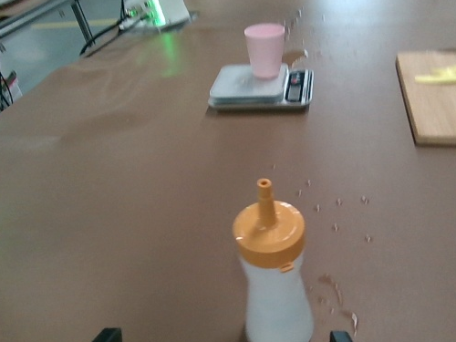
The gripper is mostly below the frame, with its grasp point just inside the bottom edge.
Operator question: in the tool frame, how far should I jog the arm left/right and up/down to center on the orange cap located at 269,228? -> Right by 0.024 metres, then up by 0.035 metres
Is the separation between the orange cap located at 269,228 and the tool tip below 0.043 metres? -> No
